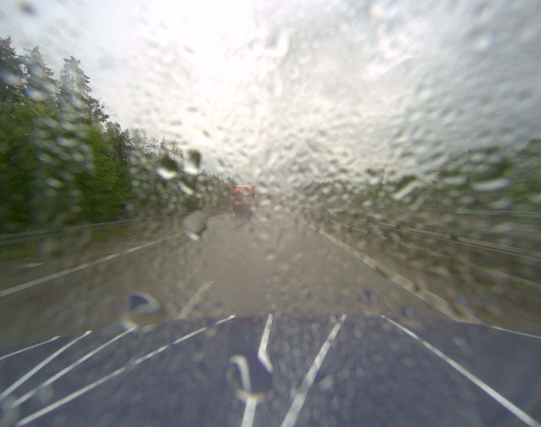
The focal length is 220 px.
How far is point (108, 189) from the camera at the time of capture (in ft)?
46.9

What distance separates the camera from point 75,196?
11.8 metres

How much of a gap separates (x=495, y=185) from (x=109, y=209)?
31.0 meters

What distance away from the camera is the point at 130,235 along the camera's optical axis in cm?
1214

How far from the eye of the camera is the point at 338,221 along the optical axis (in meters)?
11.2

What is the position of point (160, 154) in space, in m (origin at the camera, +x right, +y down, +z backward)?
(-33.63, -18.17, -66.42)

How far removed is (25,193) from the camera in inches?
422

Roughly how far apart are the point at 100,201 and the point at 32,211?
4.51 metres

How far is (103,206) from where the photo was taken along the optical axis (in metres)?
13.2

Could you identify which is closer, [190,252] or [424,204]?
[190,252]

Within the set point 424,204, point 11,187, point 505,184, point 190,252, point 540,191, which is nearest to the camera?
point 190,252

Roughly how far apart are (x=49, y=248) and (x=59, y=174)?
17.5 ft

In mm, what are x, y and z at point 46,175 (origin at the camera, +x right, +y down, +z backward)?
(-11010, -1870, -10730)

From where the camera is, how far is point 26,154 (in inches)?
358

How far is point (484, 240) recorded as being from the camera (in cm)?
959

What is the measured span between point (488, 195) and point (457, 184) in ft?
8.87

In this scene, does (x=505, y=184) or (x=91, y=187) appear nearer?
(x=91, y=187)

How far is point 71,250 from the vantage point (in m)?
8.58

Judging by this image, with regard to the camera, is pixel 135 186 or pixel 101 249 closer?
pixel 101 249

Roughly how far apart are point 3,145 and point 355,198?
51.6 m

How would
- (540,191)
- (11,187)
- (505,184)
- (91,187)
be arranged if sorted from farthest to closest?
(505,184) → (540,191) → (91,187) → (11,187)

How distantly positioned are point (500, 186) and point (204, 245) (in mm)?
25456

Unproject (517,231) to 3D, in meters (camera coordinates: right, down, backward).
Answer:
(13.12, 0.95, -11.58)
